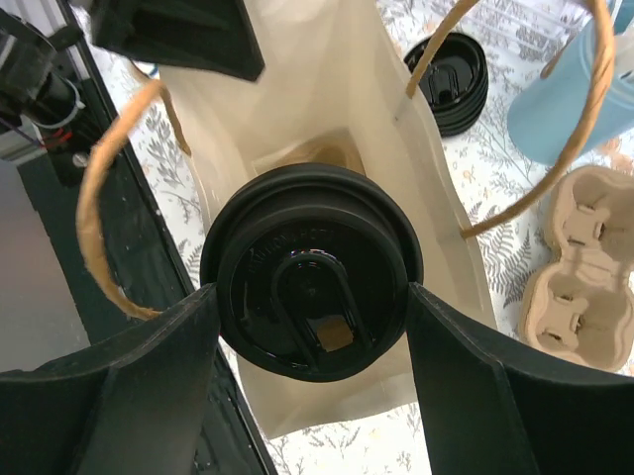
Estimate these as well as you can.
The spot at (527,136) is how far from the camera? approximately 44.5 centimeters
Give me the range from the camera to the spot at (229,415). approximately 42.8 centimeters
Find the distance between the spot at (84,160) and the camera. approximately 46.8 centimeters
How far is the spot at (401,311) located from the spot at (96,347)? approximately 9.9 centimeters
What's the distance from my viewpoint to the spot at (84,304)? approximately 44.7 centimeters
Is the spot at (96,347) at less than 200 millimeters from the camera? yes
